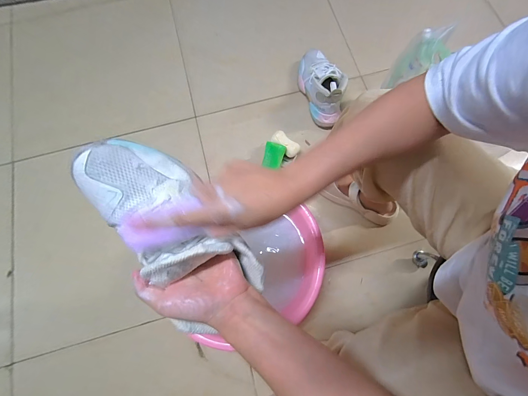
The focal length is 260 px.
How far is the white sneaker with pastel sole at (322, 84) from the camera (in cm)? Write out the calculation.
Endpoints: (319, 50), (319, 127)
Real size: about 24.9 cm
Size in the image = 127 - 50 = 77 px
Distance = focal length * real size / size in the image = 260 * 24.9 / 77 = 84.1 cm
